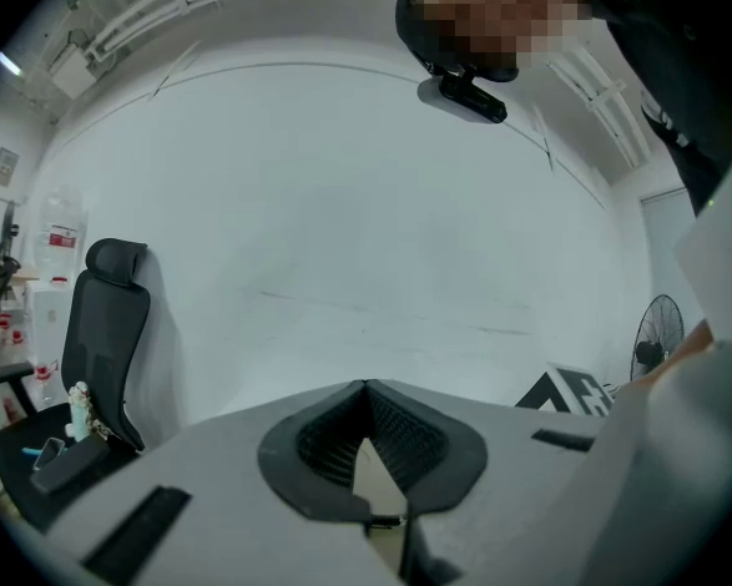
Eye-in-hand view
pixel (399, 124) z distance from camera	59.3 centimetres.
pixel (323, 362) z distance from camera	54.8 centimetres.
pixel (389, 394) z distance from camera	9.0 centimetres.
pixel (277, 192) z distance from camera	53.5 centimetres.
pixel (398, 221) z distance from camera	58.6 centimetres.
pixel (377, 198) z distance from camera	57.8 centimetres.
